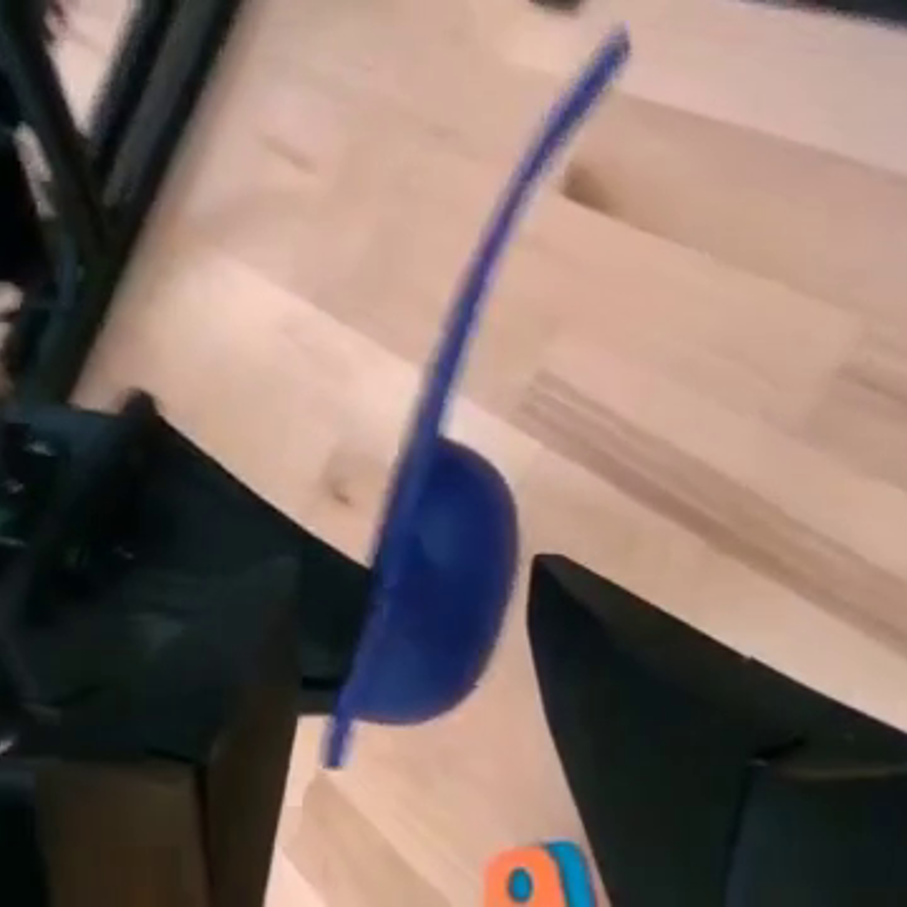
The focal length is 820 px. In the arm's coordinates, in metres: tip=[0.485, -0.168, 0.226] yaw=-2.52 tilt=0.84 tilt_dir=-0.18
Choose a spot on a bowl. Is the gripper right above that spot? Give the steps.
Bowl: at (439, 570)
Going straight down, the gripper lands at: (510, 607)
Gap right in the image ≈ -0.009 m
Gap up in the image ≈ 0.006 m
Image right, in the arm's axes = (cos(yaw), sin(yaw)) = (cos(-2.52), sin(-2.52)) = (-0.813, -0.582)
Image up, in the arm's axes = (-sin(yaw), cos(yaw)) = (0.582, -0.813)
Move = gap right · image right + gap up · image up = -0.009 · (-0.813, -0.582) + 0.006 · (0.582, -0.813) = (0.011, 0.000) m
Goal = tip + move = (0.485, -0.168) + (0.011, 0.000) = (0.496, -0.168) m
Length of the move = √(0.011² + 0.000²) = 0.011 m
Lined up (within 0.02 m)? 0.011 < 0.02, so yes
